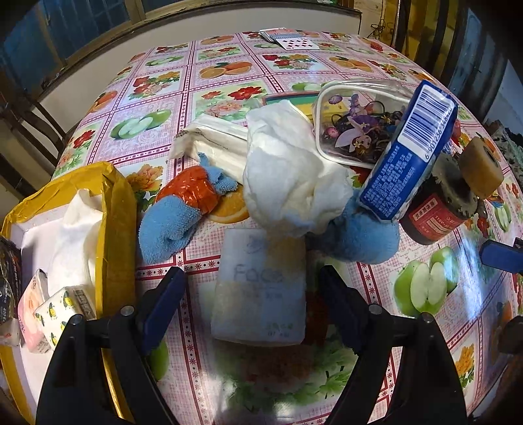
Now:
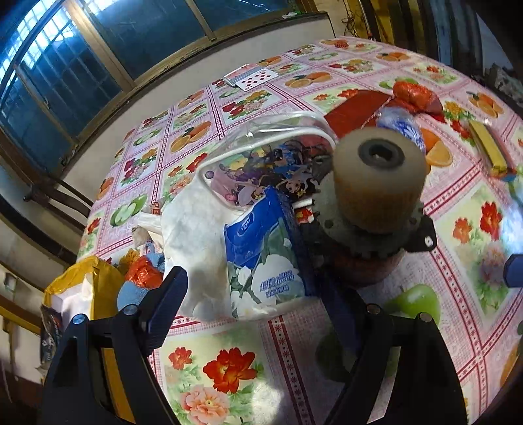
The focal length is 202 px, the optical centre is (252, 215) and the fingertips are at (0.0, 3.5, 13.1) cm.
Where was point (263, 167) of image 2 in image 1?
[383, 118]
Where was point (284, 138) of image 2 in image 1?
[404, 102]
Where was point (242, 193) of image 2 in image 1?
[346, 133]
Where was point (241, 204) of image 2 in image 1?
[336, 144]
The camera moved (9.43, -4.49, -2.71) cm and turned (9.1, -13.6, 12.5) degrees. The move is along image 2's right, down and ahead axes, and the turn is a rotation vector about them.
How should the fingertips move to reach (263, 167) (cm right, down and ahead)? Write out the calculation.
Same point in image 1: (383, 118)
Lens distortion: too large to triangulate
Estimated depth: about 13.3 cm
Right of the camera: about 0.8 cm
Down from the camera: about -3.3 cm
Offset = (right, down, depth) - fingertips = (0.8, -3.3, 13.3) - (0.0, 3.5, 13.1) = (0.8, -6.8, 0.2) cm
Between the fingers? no
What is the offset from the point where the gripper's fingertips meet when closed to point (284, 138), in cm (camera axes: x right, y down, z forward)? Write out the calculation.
Same point in image 1: (404, 102)
Lens distortion: too large to triangulate
Estimated depth: about 11.6 cm
Right of the camera: about 1.9 cm
Down from the camera: about -4.7 cm
Offset = (right, down, depth) - fingertips = (1.9, -4.7, 11.6) - (0.0, 3.5, 13.1) = (1.9, -8.2, -1.5) cm
Between the fingers? no
